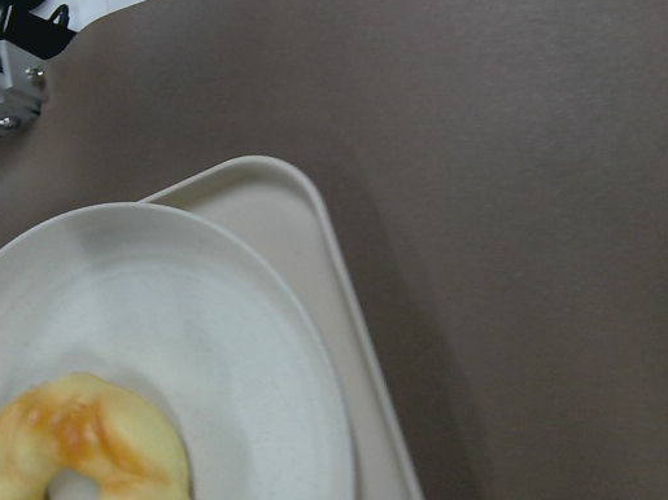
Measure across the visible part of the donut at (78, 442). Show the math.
Actual size ≈ 3.7 cm
Edge pixels: (76, 373), (76, 473)
Size in pixels = 473 - 373 = 100 px
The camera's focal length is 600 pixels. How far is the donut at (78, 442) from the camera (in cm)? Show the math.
Distance = focal length × actual size / size in pixels = 600 × 3.7 / 100 = 22.2 cm
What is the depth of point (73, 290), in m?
0.258
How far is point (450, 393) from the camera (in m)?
0.216
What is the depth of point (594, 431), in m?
0.200
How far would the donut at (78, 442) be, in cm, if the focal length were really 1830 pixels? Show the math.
Distance = focal length × actual size / size in pixels = 1830 × 3.7 / 100 = 67.7 cm
